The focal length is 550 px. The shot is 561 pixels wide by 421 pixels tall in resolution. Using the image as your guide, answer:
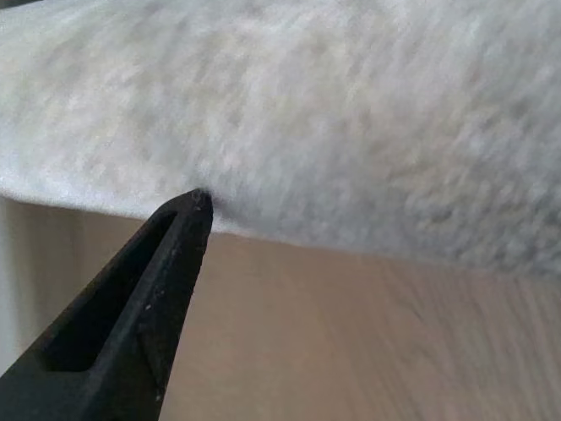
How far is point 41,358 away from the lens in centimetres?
8.1

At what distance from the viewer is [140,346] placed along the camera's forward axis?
8.6cm

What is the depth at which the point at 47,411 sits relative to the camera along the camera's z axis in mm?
72

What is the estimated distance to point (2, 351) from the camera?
0.630 m

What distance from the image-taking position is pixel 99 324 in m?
0.089
